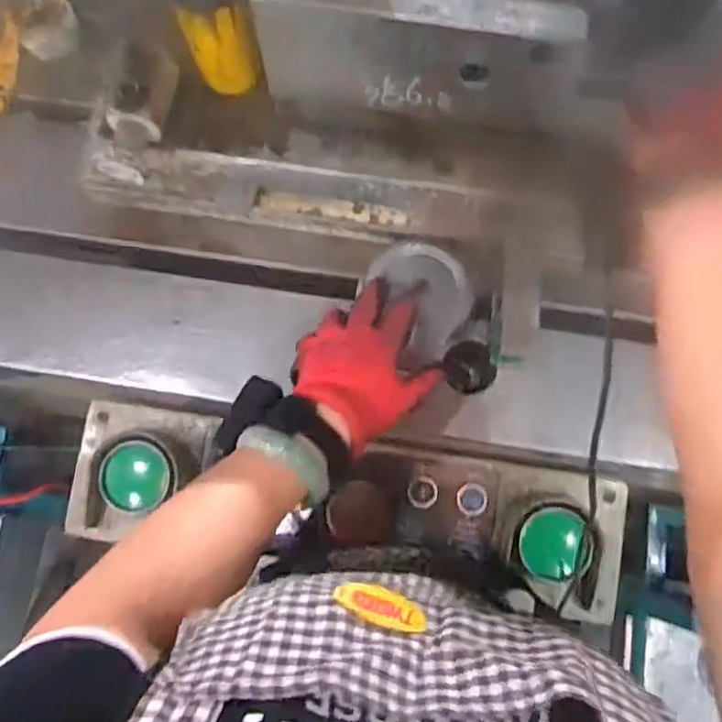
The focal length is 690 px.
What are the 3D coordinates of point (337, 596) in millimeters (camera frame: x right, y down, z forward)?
(-11, 114, 332)

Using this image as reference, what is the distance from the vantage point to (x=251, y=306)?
2.206 feet

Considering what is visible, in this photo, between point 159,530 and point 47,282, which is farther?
point 47,282

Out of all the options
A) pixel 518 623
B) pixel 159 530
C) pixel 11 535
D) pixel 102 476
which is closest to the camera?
pixel 518 623

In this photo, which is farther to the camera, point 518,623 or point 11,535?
point 11,535

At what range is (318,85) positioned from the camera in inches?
20.61

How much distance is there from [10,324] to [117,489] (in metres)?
0.196

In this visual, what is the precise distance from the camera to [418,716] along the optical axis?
28.5 centimetres

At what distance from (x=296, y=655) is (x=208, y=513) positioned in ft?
0.469

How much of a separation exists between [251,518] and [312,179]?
11.75 inches

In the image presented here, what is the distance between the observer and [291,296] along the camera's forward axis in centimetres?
66.8

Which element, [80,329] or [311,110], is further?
[80,329]

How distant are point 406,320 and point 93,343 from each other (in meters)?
0.312

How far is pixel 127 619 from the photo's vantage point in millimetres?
378

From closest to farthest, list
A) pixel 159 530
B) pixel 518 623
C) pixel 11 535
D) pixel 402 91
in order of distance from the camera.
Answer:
1. pixel 518 623
2. pixel 159 530
3. pixel 402 91
4. pixel 11 535

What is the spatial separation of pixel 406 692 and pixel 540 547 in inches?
16.45

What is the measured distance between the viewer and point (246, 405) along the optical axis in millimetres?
536

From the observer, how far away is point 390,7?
17.08 inches

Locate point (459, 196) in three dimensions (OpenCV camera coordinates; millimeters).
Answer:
(81, -135, 563)

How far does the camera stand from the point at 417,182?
0.561m

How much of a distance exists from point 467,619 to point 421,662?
0.124ft

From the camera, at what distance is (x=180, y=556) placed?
0.403 m

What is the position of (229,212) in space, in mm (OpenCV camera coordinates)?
(-127, -143, 661)
